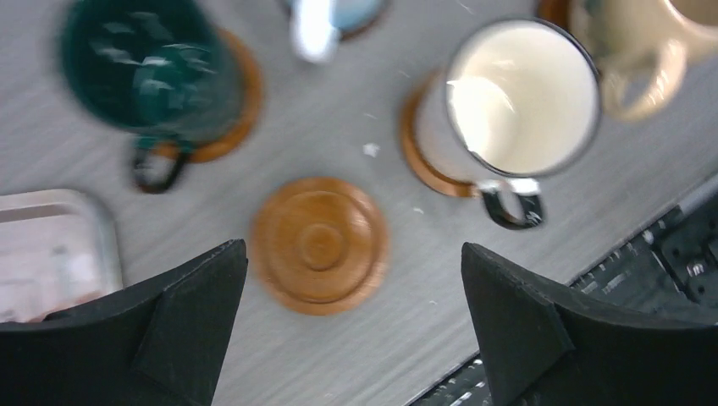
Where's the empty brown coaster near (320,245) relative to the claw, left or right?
left
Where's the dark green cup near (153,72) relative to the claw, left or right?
left
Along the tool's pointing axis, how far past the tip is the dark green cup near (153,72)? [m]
0.145 m
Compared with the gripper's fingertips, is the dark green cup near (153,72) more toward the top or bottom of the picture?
top
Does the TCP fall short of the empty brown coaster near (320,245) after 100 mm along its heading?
no
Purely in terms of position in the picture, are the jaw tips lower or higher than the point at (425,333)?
higher
